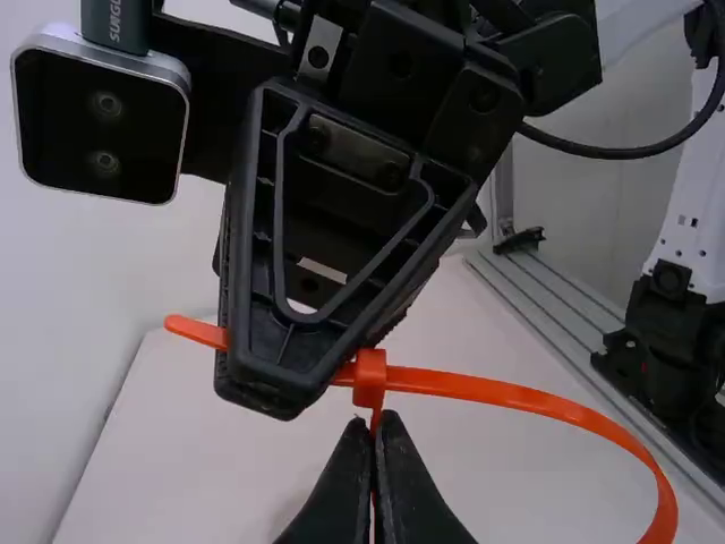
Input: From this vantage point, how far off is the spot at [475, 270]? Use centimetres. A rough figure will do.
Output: 89 centimetres.
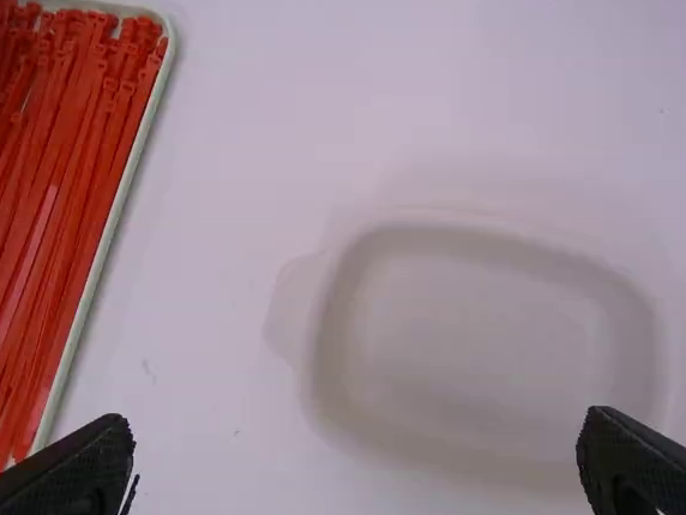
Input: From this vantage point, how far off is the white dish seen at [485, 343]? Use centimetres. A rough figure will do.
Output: 28 centimetres.
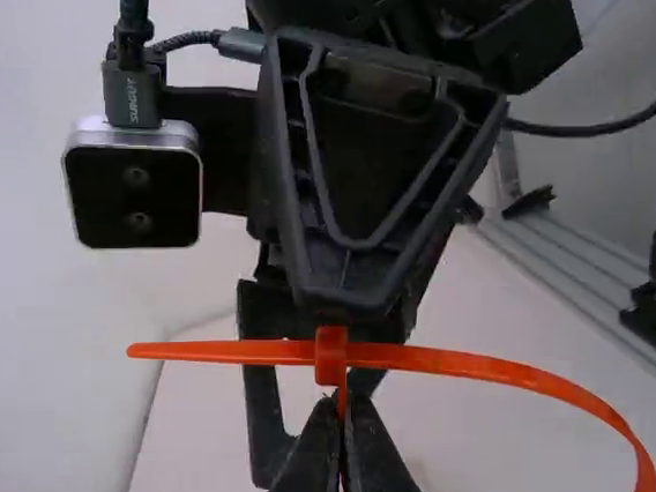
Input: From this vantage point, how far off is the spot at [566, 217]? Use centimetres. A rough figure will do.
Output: 79 centimetres.
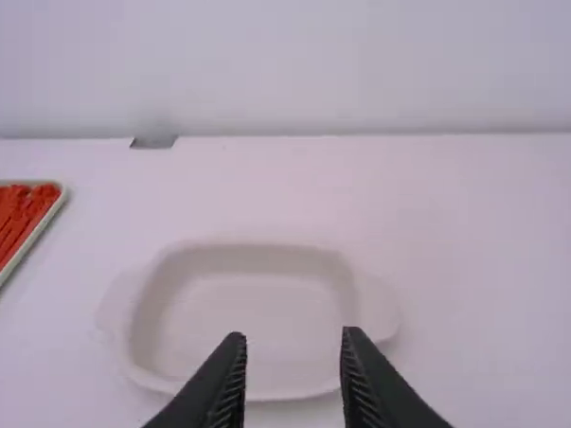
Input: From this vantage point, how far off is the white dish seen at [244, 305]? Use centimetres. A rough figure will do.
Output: 34 centimetres.
